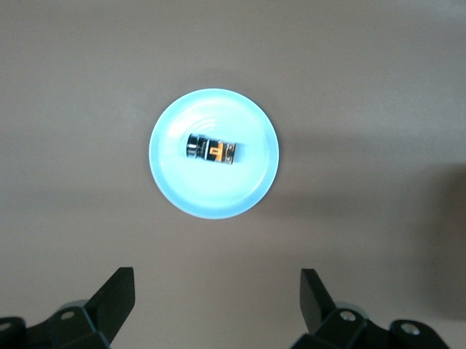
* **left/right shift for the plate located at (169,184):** Left: 8.8 centimeters.
